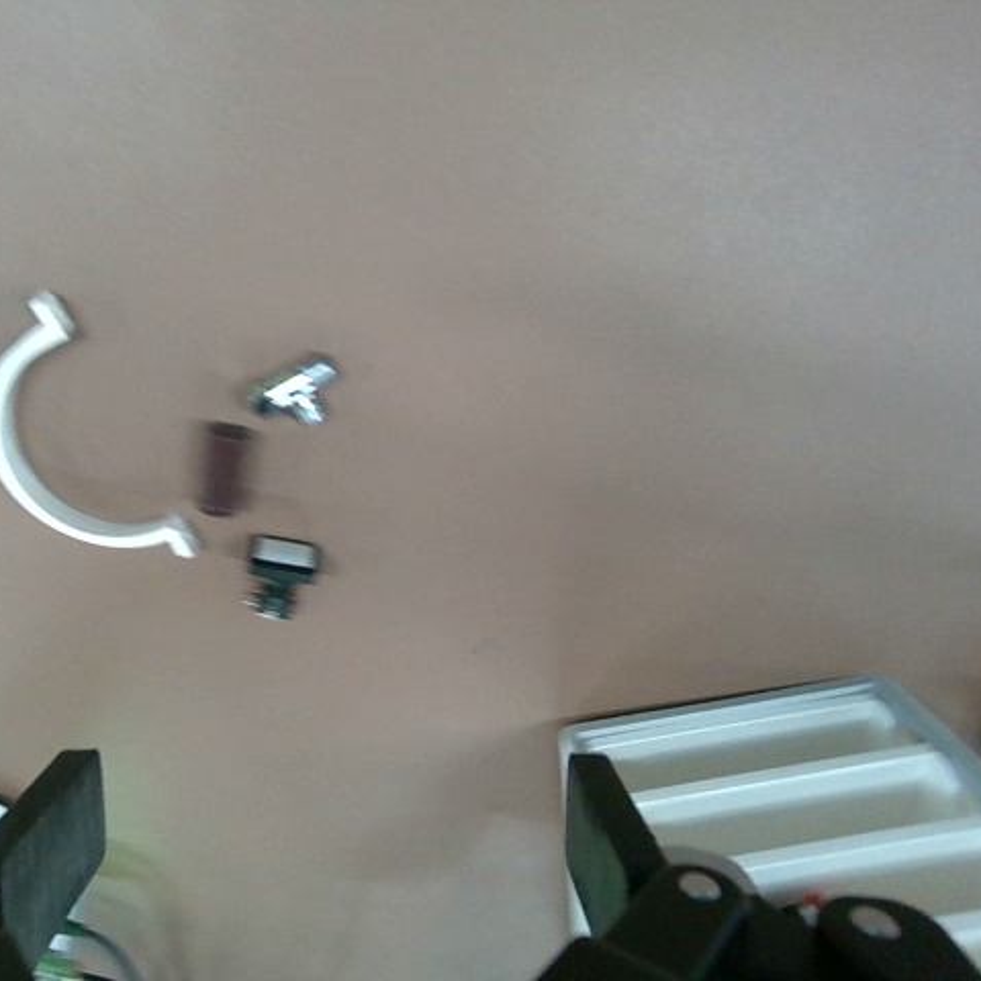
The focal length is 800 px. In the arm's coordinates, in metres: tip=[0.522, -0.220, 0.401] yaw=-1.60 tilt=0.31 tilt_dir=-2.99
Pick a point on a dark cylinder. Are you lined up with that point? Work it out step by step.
Dark cylinder: at (225, 450)
Spot straight below the gripper: (333, 368)
Offset right in the image ≈ -0.076 m
Offset up in the image ≈ -0.052 m
Image right, in the arm's axes = (cos(yaw), sin(yaw)) = (cos(-1.60), sin(-1.60)) = (-0.029, -1.000)
Image up, in the arm's axes = (-sin(yaw), cos(yaw)) = (1.000, -0.029)
Move = offset right × image right + offset up × image up = -0.076 × (-0.029, -1.000) + (-0.052) × (1.000, -0.029) = (-0.050, 0.078) m
Goal = tip + move = (0.522, -0.220) + (-0.050, 0.078) = (0.472, -0.142) m
Length of the move = √((-0.050)² + 0.078²) = 0.093 m
Lined up (within 0.02 m)? 0.093 ≥ 0.02, so no
